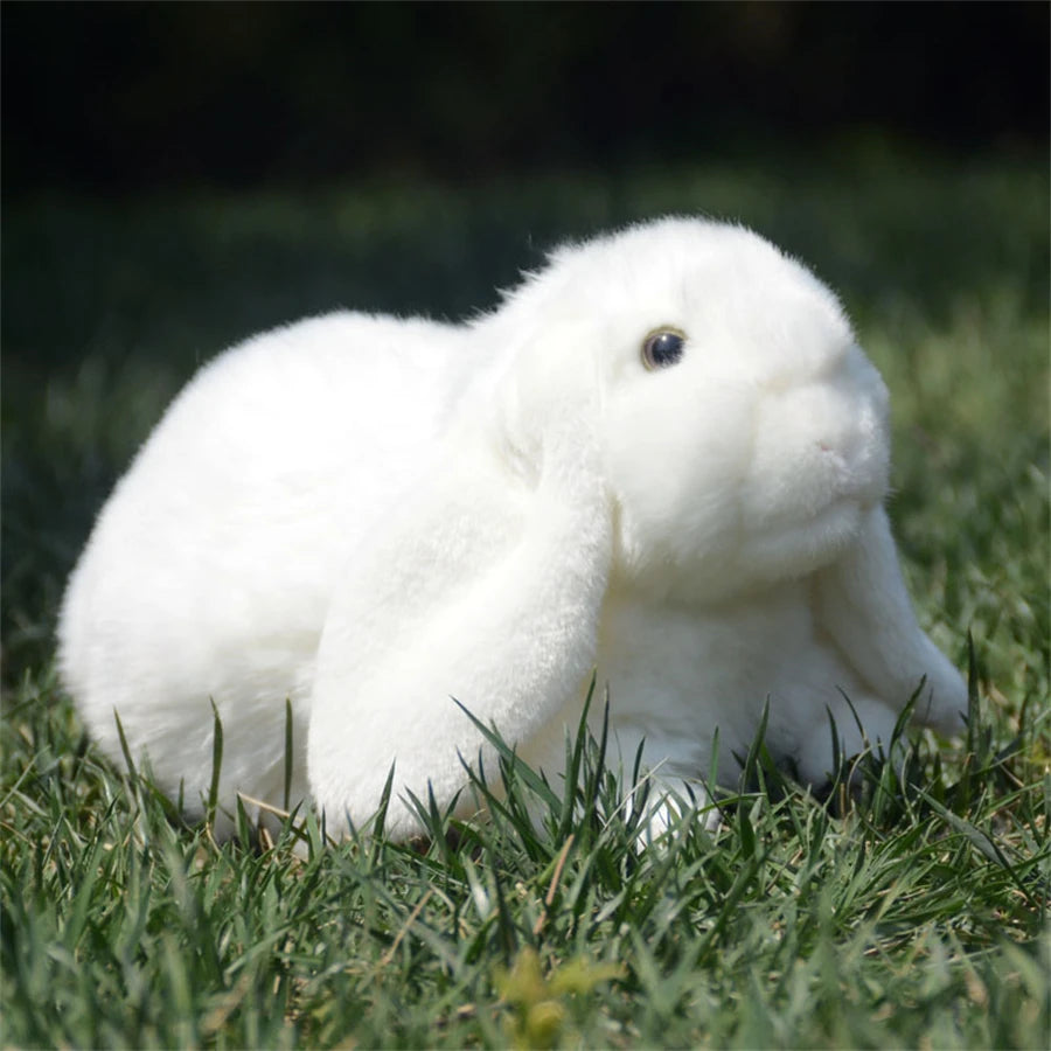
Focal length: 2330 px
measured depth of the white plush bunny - 680 millimetres.
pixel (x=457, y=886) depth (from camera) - 677 millimetres.
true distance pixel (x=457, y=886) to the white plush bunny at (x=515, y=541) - 102 millimetres.
